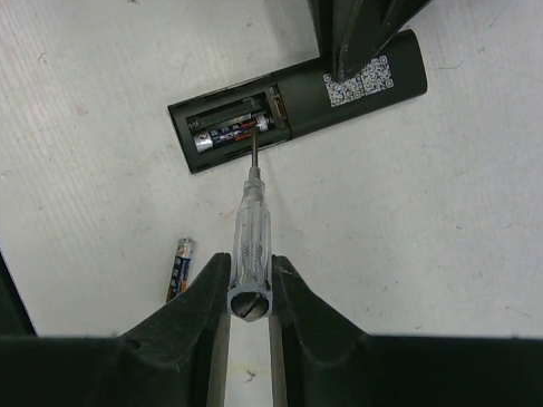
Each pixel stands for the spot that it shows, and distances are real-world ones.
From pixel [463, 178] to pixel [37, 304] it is 27.3 cm.
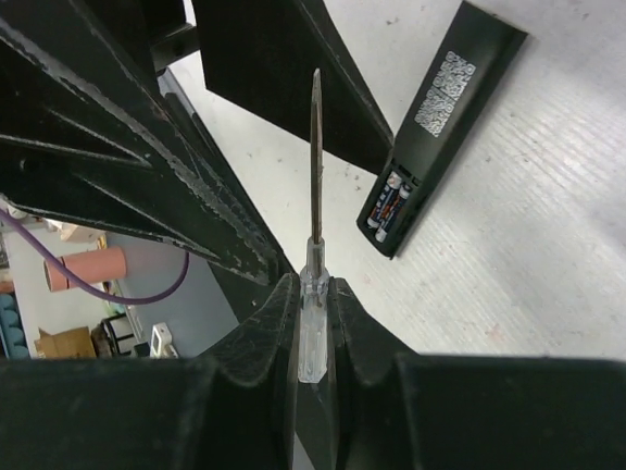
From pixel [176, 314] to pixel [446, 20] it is 57.9 cm.
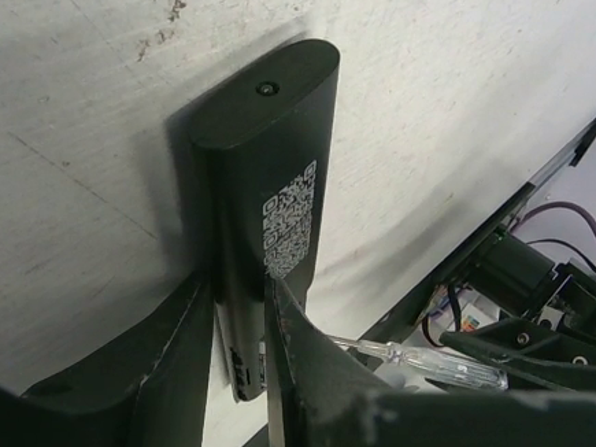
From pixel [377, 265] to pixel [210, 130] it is 19.9 cm.
